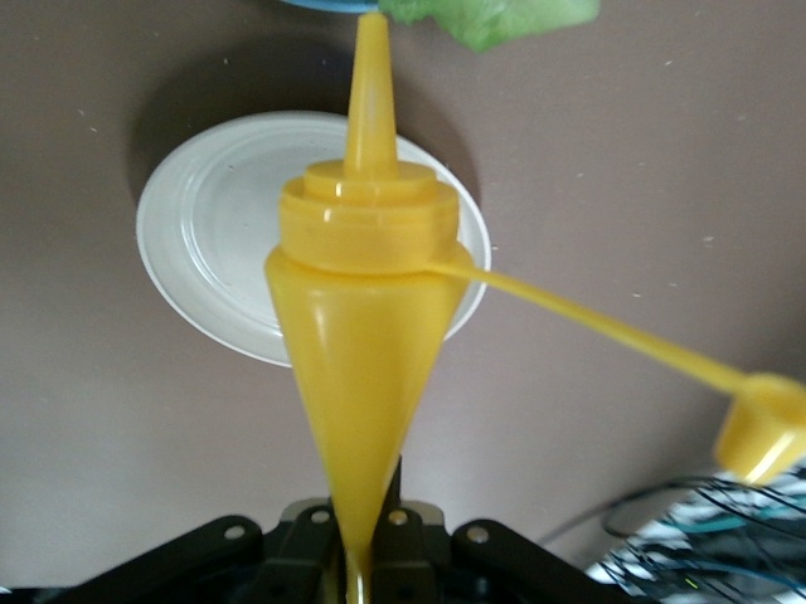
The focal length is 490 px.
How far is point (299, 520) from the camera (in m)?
0.117
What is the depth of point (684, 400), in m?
0.491
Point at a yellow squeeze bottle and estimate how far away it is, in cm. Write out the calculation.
Location: (365, 313)
Endpoints: (267, 277), (445, 332)
Size in the image = √((445 − 267)² + (332 − 277)²) = 186 px
Physical size ≈ 4.3 cm
Distance from the camera = focal length × physical size ÷ size in the image = 490 × 4.3 ÷ 186 = 11.3 cm
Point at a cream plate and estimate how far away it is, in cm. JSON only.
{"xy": [208, 232], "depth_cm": 28.8}
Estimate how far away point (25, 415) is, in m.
0.457
